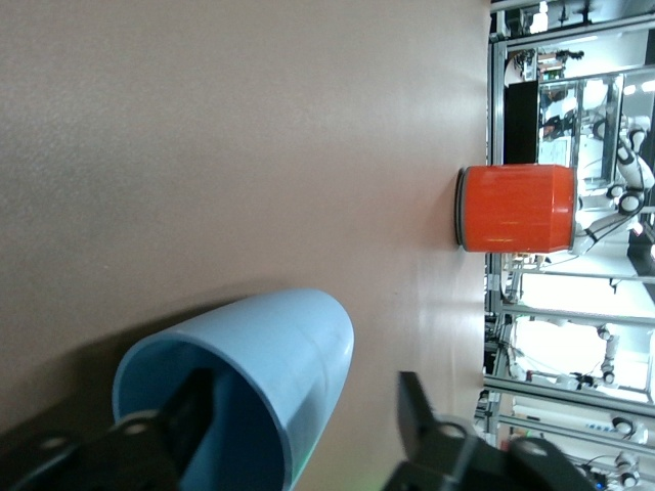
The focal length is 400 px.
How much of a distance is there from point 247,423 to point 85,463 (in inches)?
3.34

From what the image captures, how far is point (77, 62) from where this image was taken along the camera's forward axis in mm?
136

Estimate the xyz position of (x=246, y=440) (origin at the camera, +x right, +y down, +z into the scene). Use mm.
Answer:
(-38, 86, 177)

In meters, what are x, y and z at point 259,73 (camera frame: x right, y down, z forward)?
(-0.040, -0.100, 0.224)

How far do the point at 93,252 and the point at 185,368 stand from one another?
0.205 feet

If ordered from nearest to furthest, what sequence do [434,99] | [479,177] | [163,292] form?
[163,292] → [434,99] → [479,177]

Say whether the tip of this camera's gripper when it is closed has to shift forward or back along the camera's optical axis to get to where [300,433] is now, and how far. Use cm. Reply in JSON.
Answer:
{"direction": "back", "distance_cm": 2.8}

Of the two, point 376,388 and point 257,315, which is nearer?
point 257,315

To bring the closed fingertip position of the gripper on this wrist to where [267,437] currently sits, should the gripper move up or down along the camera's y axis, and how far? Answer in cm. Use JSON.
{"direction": "down", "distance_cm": 2.2}

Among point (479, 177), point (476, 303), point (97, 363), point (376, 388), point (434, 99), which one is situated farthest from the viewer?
point (476, 303)

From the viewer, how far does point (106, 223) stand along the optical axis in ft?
0.49

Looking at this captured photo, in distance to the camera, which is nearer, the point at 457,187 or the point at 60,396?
the point at 60,396

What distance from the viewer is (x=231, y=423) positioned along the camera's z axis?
0.586ft

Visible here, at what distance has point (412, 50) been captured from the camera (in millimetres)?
479

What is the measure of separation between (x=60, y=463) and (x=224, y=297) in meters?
0.11

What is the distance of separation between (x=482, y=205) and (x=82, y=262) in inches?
27.26

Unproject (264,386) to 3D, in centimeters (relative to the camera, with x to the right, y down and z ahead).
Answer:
(-2.2, 4.4, 12.9)

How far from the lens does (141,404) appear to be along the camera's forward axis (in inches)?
6.14

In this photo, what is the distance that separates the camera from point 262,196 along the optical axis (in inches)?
9.12

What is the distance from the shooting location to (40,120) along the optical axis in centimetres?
12.7

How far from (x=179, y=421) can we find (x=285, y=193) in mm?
158

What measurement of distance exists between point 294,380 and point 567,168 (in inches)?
28.55

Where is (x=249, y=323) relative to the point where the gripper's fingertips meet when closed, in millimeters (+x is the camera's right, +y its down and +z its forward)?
(-22, -33, -9)

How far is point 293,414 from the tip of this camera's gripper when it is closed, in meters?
0.03

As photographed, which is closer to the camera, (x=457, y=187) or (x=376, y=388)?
(x=376, y=388)

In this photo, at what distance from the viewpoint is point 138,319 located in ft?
0.53

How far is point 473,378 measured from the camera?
42.84 inches
